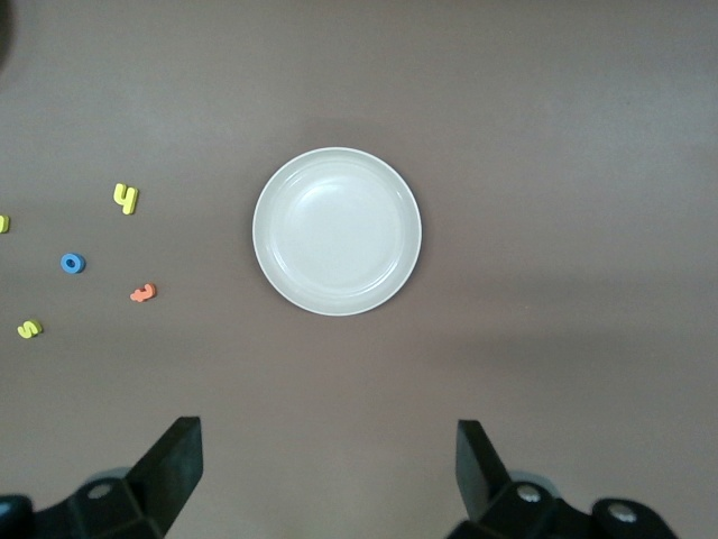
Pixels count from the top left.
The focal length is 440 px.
* **point (39, 218) depth from viewpoint:** 53.8 centimeters
* **point (277, 382) depth from viewpoint:** 57.2 centimeters
* **point (494, 503) depth from viewpoint:** 10.4 centimeters
